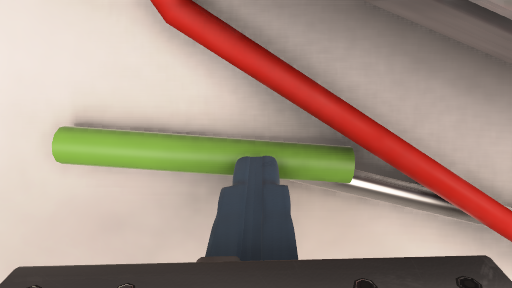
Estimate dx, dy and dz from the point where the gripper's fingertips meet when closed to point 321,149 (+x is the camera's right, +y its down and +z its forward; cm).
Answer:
(3.3, -1.2, 0.2)

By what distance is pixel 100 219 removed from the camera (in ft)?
0.659

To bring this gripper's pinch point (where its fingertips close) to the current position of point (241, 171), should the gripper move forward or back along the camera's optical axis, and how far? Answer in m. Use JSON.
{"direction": "back", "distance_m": 0.020}

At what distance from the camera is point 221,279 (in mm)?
70

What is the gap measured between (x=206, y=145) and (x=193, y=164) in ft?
0.038

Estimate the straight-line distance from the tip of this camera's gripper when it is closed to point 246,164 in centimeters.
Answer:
1.6

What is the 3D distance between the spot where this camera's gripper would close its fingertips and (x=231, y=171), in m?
0.013

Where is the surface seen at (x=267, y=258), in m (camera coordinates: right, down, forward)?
(0.003, 0.033, 0.092)

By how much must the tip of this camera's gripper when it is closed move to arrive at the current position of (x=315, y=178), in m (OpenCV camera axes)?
(0.030, 0.003, 0.002)

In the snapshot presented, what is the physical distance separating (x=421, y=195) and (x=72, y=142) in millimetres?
183

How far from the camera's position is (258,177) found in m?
0.139

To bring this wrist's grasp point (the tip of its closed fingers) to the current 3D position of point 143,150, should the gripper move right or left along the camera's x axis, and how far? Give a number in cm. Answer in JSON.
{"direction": "left", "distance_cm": 5.7}

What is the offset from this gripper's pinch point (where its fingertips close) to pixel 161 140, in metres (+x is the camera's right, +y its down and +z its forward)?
(-0.048, -0.017, 0.000)

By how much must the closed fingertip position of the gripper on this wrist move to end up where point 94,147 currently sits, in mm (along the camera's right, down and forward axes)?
(-81, -13, -3)

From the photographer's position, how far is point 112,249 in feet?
0.689

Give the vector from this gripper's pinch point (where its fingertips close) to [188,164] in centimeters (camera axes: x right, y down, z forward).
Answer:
(-3.5, -0.5, -0.1)

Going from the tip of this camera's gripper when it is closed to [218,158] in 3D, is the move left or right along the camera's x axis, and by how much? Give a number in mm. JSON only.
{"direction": "left", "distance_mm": 19}

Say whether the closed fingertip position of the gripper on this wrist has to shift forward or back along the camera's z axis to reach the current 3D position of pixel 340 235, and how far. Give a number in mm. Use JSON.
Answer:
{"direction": "forward", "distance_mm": 38}

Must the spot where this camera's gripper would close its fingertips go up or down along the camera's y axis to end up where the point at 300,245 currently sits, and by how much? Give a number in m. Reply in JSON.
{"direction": "down", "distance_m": 0.050}
